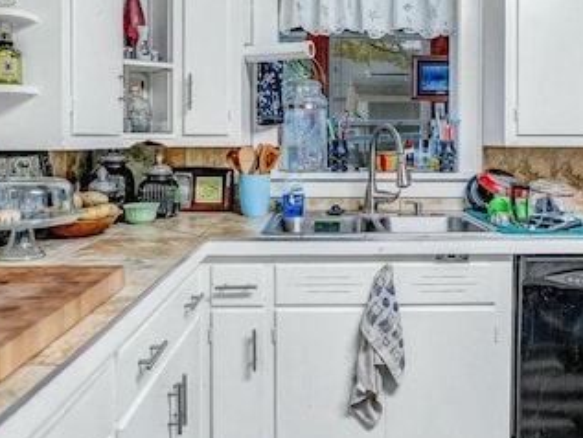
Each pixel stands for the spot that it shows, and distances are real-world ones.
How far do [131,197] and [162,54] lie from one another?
0.63m

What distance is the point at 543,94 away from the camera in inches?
90.9

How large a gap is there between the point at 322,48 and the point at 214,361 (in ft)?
5.03

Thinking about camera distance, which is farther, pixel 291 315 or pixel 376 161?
pixel 376 161

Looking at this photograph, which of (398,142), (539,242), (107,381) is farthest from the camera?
(398,142)

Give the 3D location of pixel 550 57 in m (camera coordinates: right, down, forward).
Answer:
(1.07, -0.66, 2.28)

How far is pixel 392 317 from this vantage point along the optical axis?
2.00 m

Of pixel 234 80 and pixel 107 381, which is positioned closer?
pixel 107 381

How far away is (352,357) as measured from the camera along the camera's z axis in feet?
6.77

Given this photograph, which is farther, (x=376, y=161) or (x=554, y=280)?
(x=376, y=161)

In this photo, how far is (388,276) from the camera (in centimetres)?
201

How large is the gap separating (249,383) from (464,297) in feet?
2.62

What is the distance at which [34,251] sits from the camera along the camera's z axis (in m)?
1.66

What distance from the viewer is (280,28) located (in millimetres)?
2728

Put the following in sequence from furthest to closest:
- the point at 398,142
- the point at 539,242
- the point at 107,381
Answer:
the point at 398,142 → the point at 539,242 → the point at 107,381

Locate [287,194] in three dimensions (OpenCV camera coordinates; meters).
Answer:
(-0.01, -0.11, 2.48)

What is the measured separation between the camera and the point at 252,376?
210 centimetres

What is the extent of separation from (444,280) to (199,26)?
141 centimetres

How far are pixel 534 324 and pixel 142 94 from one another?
1.77 metres

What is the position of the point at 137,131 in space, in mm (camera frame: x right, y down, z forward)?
(-626, -363, 2400)

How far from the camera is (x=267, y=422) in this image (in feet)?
6.96

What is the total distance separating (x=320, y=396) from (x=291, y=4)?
1.74 meters

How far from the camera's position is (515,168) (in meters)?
2.66
